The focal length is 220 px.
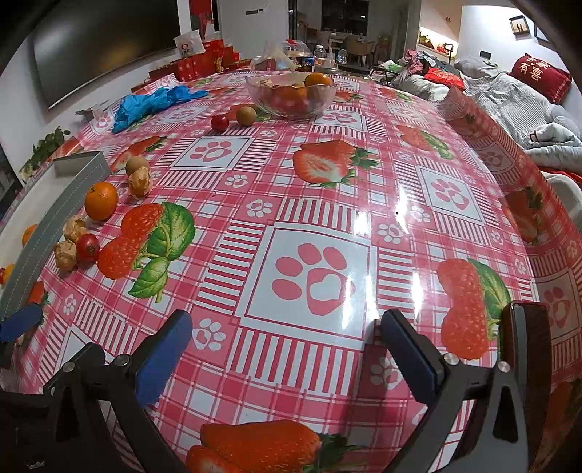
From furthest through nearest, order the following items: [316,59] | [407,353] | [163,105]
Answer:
[316,59], [163,105], [407,353]

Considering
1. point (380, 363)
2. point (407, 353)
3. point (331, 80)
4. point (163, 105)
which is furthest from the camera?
point (163, 105)

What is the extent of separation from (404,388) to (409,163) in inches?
8.45

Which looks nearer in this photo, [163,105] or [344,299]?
[344,299]

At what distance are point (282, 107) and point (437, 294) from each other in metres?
0.266

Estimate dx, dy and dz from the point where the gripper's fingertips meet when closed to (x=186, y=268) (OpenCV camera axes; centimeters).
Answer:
(-6.4, -2.4, 0.3)

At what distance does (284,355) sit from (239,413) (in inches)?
1.49

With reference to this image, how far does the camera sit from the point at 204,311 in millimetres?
116

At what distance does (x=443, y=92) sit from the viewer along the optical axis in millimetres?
1028

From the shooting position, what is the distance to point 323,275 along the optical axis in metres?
0.128

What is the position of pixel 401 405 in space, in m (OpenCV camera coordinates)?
(0.059, 0.080, 0.082)

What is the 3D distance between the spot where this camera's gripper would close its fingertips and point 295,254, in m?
0.034

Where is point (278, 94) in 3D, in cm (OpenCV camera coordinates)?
(-0.8, -19.0, 22.8)

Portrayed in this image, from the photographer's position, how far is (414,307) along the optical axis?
114mm

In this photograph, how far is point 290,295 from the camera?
0.121 meters

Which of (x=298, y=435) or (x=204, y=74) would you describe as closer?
(x=298, y=435)

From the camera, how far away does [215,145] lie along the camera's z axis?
0.723ft

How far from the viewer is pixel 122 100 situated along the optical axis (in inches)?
13.29

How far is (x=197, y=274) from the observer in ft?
0.425

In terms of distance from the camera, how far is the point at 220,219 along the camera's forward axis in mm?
155

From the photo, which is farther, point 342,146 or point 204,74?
point 204,74

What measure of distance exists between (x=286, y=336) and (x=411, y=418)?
3.33 inches

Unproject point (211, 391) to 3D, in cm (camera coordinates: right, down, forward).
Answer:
(-3.6, 7.1, 9.0)

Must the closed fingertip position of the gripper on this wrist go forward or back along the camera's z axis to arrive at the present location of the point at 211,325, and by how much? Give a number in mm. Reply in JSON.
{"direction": "back", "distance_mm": 18}

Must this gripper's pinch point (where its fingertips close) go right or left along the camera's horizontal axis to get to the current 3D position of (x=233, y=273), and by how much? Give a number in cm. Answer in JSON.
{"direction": "left", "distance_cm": 3.2}

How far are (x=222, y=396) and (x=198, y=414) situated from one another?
17mm

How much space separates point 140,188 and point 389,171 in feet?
0.761
